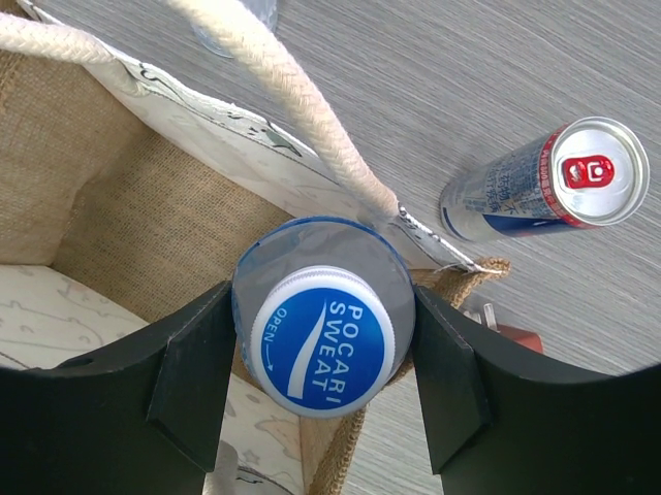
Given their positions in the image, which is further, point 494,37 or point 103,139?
point 494,37

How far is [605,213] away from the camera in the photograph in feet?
0.614

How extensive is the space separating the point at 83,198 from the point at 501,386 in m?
0.295

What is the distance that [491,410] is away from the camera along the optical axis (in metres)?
0.073

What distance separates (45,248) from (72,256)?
22 mm

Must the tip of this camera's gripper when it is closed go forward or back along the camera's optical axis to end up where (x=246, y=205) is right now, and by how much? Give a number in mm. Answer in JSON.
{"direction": "forward", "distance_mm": 144}

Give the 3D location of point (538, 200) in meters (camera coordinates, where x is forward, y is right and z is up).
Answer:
(0.195, 0.100, 0.023)

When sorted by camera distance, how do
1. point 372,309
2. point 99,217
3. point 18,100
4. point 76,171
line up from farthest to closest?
point 99,217 > point 76,171 > point 18,100 > point 372,309

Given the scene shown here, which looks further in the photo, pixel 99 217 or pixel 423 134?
pixel 423 134

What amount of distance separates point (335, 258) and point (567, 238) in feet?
0.933

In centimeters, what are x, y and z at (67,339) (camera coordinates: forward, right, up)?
(19.8, -13.1, -4.6)

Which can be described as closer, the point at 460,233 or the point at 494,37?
the point at 460,233

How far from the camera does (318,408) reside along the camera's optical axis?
0.350 ft

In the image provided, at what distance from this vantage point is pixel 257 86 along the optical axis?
30.3 centimetres

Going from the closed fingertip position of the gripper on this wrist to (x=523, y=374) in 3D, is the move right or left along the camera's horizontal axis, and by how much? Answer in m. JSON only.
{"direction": "right", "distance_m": 0.035}

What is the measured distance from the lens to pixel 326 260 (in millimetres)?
114

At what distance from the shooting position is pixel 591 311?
32.5 cm

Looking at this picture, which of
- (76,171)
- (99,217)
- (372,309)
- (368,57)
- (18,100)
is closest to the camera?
(372,309)

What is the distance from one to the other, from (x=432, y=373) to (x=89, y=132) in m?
0.223

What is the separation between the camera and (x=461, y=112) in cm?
32.1

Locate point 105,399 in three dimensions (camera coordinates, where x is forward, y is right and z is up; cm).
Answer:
(6.0, -3.4, -2.3)

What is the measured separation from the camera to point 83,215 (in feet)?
0.908

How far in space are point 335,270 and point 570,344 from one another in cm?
29.7

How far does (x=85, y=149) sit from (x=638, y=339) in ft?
1.401

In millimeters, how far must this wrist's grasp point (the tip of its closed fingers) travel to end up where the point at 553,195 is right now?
120

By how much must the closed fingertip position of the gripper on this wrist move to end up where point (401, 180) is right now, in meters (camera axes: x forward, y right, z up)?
(0.163, 0.056, 0.069)

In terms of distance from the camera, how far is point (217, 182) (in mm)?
291
